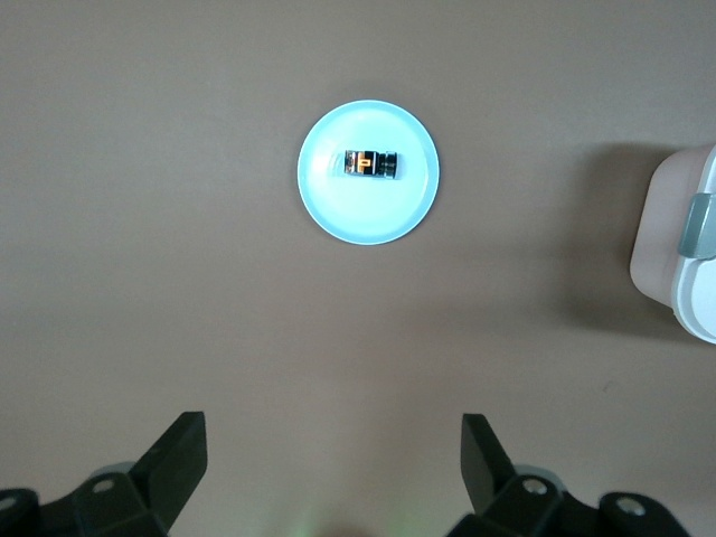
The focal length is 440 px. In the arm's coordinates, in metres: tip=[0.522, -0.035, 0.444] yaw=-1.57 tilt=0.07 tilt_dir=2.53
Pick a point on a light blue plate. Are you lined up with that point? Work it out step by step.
Light blue plate: pixel (369, 219)
Where the gripper would land: (367, 270)
Offset right in the picture ≈ 0.004 m
Offset up in the picture ≈ 0.071 m
Picture right, in the arm's axes = (cos(yaw), sin(yaw)) = (cos(-1.57), sin(-1.57)) = (0.001, -1.000)
Picture up, in the arm's axes = (-sin(yaw), cos(yaw)) = (1.000, 0.001)
Move = offset right × picture right + offset up × picture up = 0.004 × (0.001, -1.000) + 0.071 × (1.000, 0.001) = (0.071, -0.004) m
Goal = tip + move = (0.522, -0.035) + (0.071, -0.004) = (0.593, -0.039) m
Distance to move = √(0.071² + (-0.004)²) = 0.071 m
Lined up (within 0.02 m)? 0.071 ≥ 0.02, so no
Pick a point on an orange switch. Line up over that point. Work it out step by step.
Orange switch: pixel (371, 165)
Where the gripper would land: (367, 270)
Offset right in the picture ≈ 0.008 m
Offset up in the picture ≈ 0.140 m
Picture right, in the arm's axes = (cos(yaw), sin(yaw)) = (cos(-1.57), sin(-1.57)) = (0.001, -1.000)
Picture up, in the arm's axes = (-sin(yaw), cos(yaw)) = (1.000, 0.001)
Move = offset right × picture right + offset up × picture up = 0.008 × (0.001, -1.000) + 0.140 × (1.000, 0.001) = (0.140, -0.008) m
Goal = tip + move = (0.522, -0.035) + (0.140, -0.008) = (0.662, -0.043) m
Distance to move = √(0.140² + (-0.008)²) = 0.140 m
Lined up before moving (within 0.02 m)? 0.140 ≥ 0.02, so no
